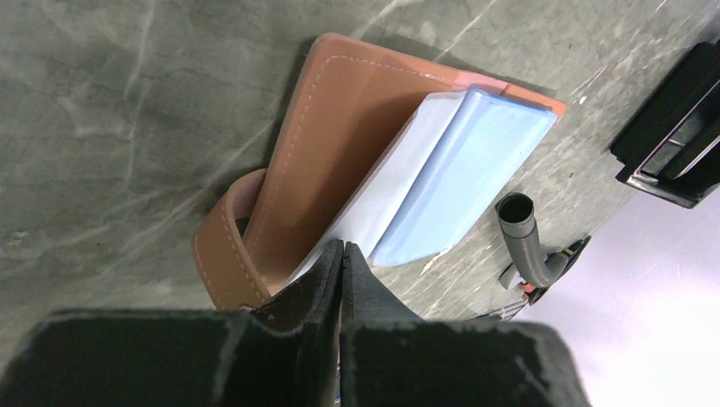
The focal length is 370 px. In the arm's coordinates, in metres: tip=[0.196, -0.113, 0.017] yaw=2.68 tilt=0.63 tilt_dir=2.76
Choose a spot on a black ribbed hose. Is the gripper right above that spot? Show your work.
Black ribbed hose: pixel (538, 267)
Going straight down, the gripper lands at: (328, 230)
Gap right in the picture ≈ 0.191 m
Gap up in the picture ≈ -0.156 m
Picture right, in the arm's axes = (cos(yaw), sin(yaw)) = (cos(2.68), sin(2.68)) = (-0.895, 0.445)
Picture up, in the arm's axes = (-sin(yaw), cos(yaw)) = (-0.445, -0.895)
Move = gap right × picture right + gap up × picture up = 0.191 × (-0.895, 0.445) + (-0.156) × (-0.445, -0.895) = (-0.102, 0.225) m
Target = tip + move = (0.196, -0.113) + (-0.102, 0.225) = (0.094, 0.112) m
Distance to move = √((-0.102)² + 0.225²) = 0.247 m
Lined up (within 0.02 m)? 0.247 ≥ 0.02, so no
